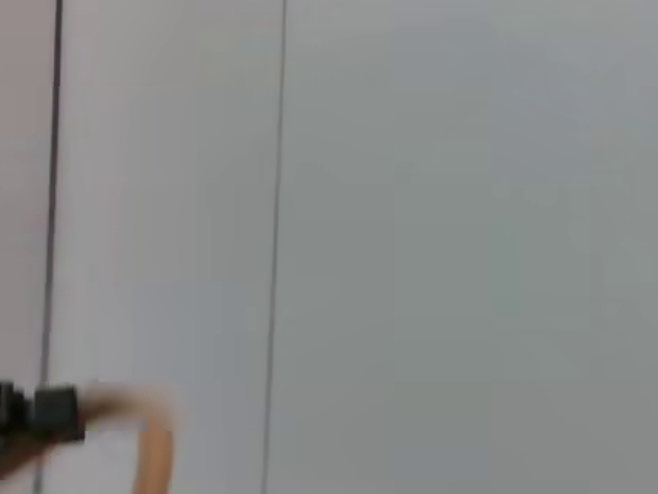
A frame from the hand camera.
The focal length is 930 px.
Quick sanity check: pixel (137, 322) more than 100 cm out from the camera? no
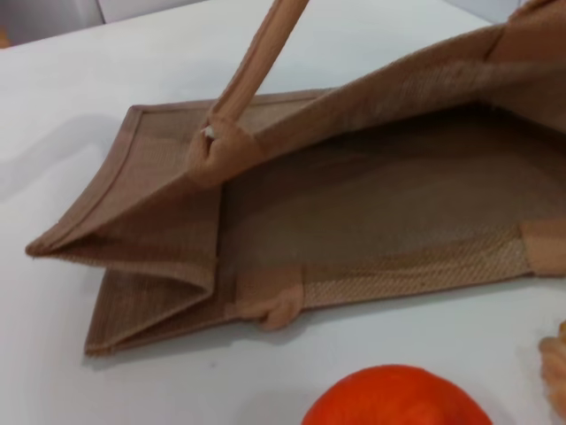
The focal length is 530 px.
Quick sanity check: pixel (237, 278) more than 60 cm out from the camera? no
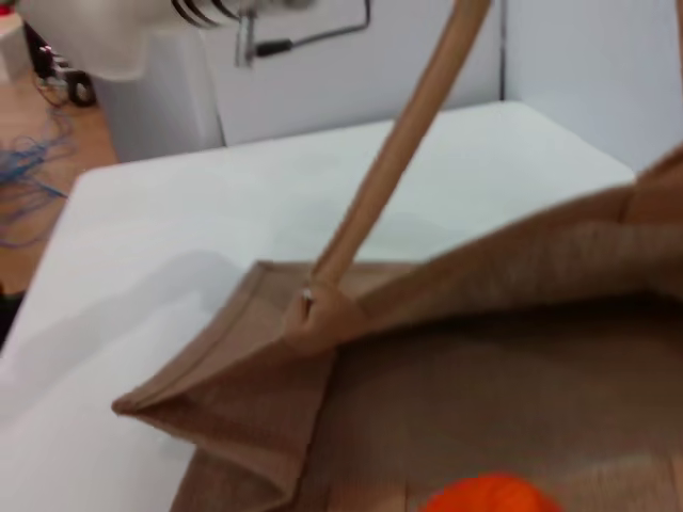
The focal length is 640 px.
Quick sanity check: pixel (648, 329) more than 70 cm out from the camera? no
